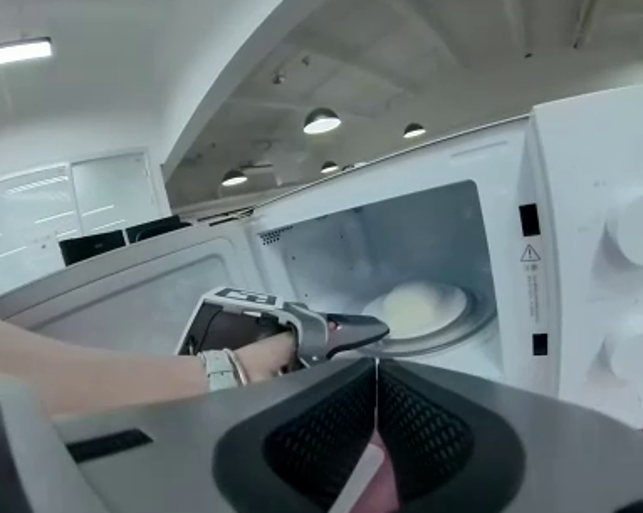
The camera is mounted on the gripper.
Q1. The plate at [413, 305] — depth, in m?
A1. 0.315m

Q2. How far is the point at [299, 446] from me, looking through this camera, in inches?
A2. 2.7in

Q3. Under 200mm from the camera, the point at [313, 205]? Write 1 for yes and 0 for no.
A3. 0

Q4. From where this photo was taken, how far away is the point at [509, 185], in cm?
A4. 13.2cm

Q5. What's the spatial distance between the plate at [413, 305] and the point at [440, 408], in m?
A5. 0.264m

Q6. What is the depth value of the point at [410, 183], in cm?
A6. 18.2cm

